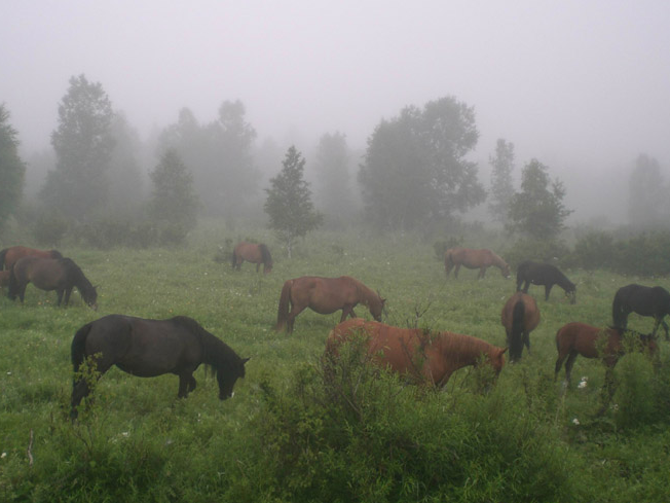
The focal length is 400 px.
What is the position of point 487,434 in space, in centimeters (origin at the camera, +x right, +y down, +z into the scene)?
(152, 182, 407)

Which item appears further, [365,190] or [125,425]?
[365,190]

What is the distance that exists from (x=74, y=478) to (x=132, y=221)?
1186 inches

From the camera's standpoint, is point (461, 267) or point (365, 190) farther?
point (365, 190)

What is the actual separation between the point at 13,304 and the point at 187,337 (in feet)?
25.8

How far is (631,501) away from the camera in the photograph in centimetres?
417

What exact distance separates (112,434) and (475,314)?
38.5 ft

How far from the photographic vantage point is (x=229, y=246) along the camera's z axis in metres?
23.7

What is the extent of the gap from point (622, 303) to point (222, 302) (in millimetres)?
12445

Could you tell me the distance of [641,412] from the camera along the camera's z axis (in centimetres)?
596

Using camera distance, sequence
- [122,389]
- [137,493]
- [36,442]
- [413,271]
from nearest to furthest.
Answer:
[137,493] → [36,442] → [122,389] → [413,271]

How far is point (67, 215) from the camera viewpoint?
3344 cm

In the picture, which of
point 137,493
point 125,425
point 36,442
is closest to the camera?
point 137,493

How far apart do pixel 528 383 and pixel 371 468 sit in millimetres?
2972

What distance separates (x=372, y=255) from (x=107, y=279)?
16.5 meters

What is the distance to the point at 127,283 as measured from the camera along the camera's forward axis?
49.4 ft

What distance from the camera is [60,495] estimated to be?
11.9 feet

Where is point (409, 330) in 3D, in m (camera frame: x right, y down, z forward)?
(1.21, 1.29, 6.62)

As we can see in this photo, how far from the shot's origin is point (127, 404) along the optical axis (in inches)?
242

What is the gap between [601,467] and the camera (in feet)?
15.9

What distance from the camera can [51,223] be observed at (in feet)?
77.7

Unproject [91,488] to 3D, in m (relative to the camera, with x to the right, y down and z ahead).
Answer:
(-2.30, 2.23, 3.75)

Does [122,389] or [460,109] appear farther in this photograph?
[460,109]
